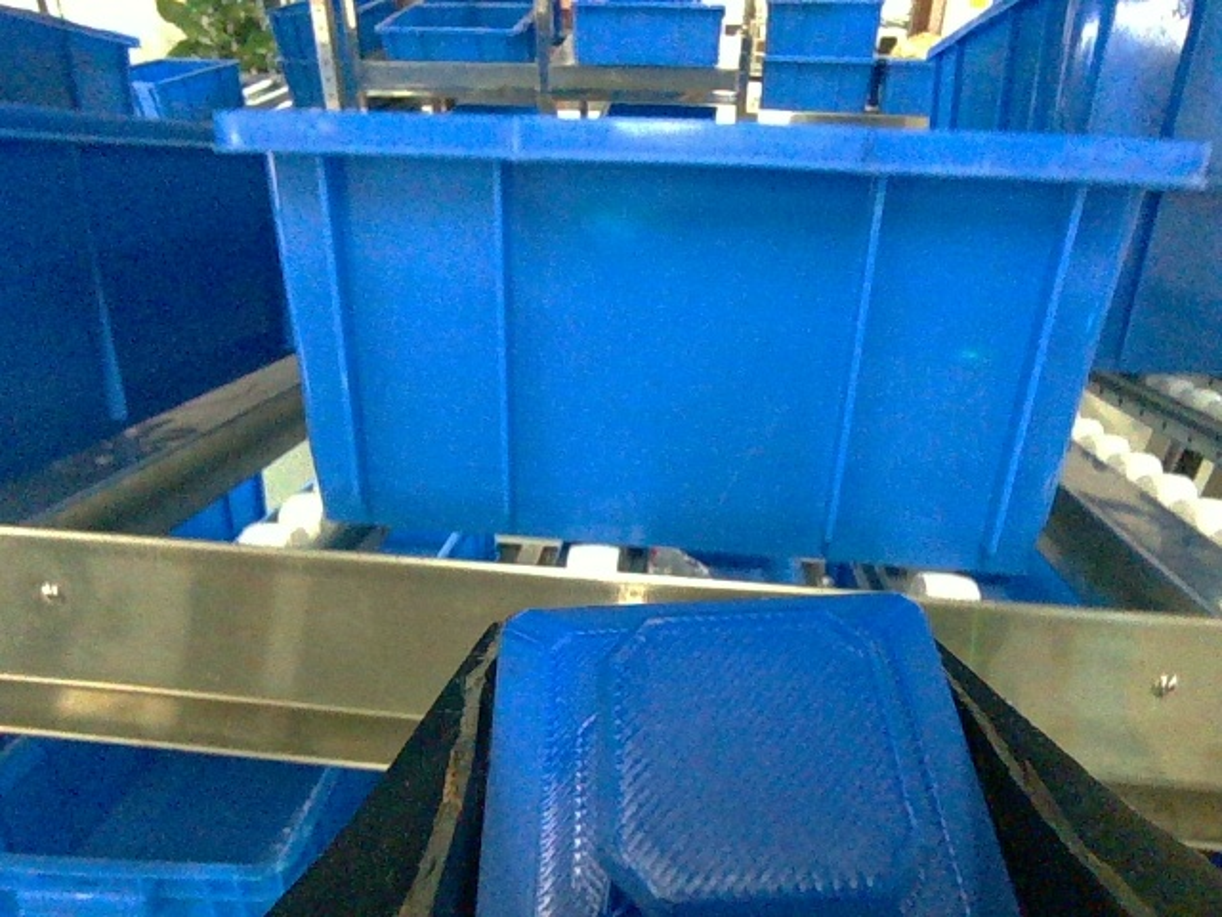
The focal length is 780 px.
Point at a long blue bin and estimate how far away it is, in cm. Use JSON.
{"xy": [694, 400], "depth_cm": 30.5}
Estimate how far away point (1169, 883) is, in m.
0.059
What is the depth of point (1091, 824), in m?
0.063
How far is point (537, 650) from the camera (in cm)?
7.7
